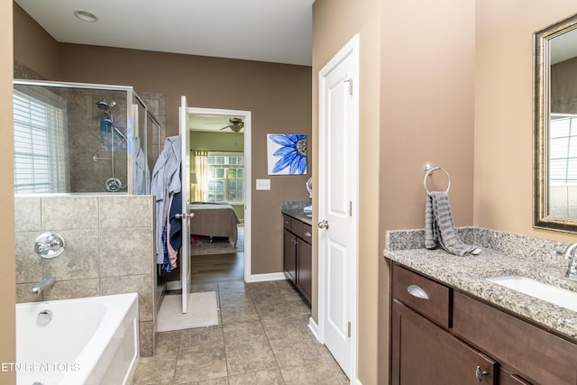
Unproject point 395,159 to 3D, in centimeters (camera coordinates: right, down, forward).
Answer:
(55, -17, 152)

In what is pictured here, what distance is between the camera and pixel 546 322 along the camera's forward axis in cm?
81

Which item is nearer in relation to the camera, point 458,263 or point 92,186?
point 458,263

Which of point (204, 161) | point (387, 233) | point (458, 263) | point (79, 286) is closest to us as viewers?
point (458, 263)

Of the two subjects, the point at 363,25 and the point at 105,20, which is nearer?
the point at 363,25

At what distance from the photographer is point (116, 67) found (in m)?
3.31

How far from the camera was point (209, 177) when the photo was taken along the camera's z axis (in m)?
8.56

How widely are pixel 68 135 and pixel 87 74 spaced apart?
3.73 feet

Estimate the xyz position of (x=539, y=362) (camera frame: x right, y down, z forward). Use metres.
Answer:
(0.72, 0.49, 0.84)

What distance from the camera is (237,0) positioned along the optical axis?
2406 millimetres

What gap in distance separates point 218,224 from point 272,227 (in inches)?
84.0

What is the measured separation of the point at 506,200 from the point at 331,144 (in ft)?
3.52

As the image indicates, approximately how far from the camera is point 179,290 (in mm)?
3480

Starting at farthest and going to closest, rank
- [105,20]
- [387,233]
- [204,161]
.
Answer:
1. [204,161]
2. [105,20]
3. [387,233]

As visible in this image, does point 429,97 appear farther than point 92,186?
No

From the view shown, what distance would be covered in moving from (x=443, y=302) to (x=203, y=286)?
2.97 meters

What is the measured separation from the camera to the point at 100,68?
3.28 metres

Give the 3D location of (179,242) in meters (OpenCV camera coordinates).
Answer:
(-1.12, 0.52, 3.06)

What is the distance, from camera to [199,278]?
12.7ft

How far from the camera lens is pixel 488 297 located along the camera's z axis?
97 cm

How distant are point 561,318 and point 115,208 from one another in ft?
7.75

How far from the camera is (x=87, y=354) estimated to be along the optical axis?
4.49ft

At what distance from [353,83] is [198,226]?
4.45 metres
